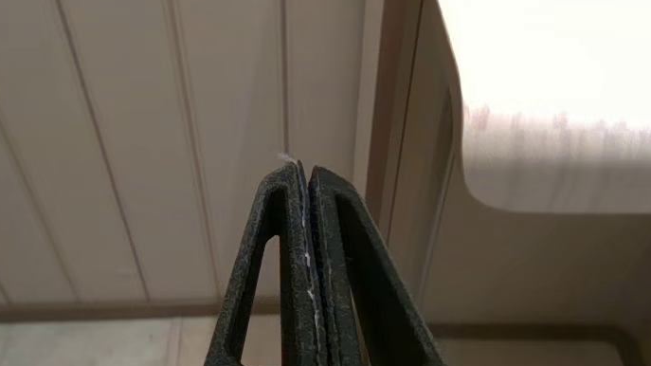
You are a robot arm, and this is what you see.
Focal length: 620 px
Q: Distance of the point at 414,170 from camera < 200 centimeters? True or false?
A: true
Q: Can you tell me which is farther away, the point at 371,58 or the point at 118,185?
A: the point at 118,185
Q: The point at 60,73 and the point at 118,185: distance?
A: roughly 23 centimeters
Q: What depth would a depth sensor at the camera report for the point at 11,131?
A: roughly 87 centimeters
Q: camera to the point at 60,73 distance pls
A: roughly 82 centimeters
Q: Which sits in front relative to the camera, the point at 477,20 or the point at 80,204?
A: the point at 477,20
